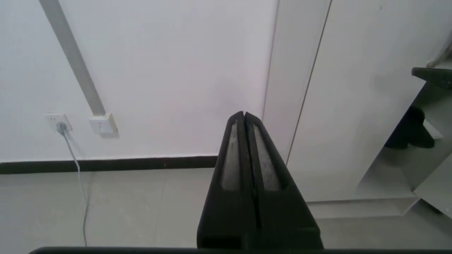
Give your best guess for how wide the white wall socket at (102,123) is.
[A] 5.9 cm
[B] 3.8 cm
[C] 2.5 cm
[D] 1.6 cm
A
